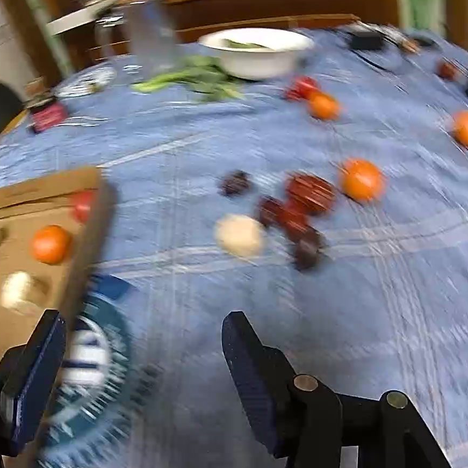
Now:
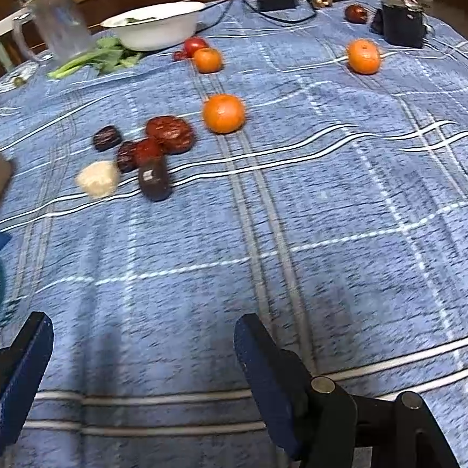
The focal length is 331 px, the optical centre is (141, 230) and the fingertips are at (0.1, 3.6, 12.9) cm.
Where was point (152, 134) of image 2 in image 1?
[297, 194]
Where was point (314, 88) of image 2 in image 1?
[432, 161]
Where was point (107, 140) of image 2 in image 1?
[241, 188]
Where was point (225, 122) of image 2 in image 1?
[366, 191]
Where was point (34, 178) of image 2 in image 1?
[147, 216]
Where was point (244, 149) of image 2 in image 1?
[381, 222]
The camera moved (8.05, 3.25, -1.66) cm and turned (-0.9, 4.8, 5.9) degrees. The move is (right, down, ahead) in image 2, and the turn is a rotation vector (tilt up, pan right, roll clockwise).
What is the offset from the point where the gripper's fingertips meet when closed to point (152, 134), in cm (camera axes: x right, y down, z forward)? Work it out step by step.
In image 1: (297, 194)
Lens distortion: too large to triangulate
Depth by eye: about 24.1 cm
Right of the camera: about 0.8 cm
Down from the camera: about -7.3 cm
From the fingertips = (right, down, depth) - fingertips = (0.8, -7.3, 24.1) - (0.1, 3.6, 12.9) = (0.7, -10.9, 11.2) cm
Between the fingers? no
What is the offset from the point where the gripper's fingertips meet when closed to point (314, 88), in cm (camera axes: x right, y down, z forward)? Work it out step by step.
In image 1: (432, 161)
Lens distortion: too large to triangulate
Depth by eye: about 22.8 cm
Right of the camera: about 14.3 cm
Down from the camera: about -11.8 cm
From the fingertips = (right, down, depth) - fingertips = (14.3, -11.8, 22.8) - (0.1, 3.6, 12.9) = (14.2, -15.4, 9.9) cm
Between the fingers? no
